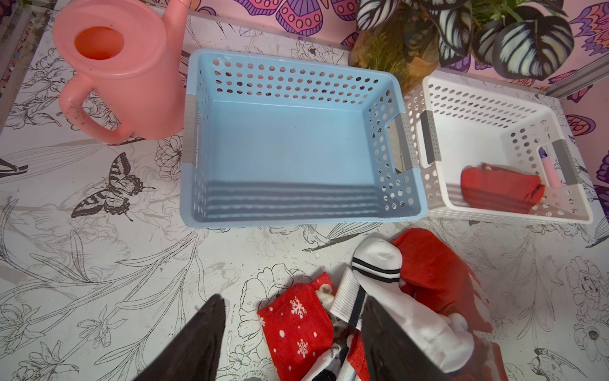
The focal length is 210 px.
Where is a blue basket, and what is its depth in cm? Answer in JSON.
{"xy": [288, 157], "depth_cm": 34.1}
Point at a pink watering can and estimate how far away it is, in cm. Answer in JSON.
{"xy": [121, 45], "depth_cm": 21.6}
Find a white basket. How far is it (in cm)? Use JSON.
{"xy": [476, 122], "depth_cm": 44.1}
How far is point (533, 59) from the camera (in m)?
0.219
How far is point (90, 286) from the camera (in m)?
0.245
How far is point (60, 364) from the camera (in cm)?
22.2
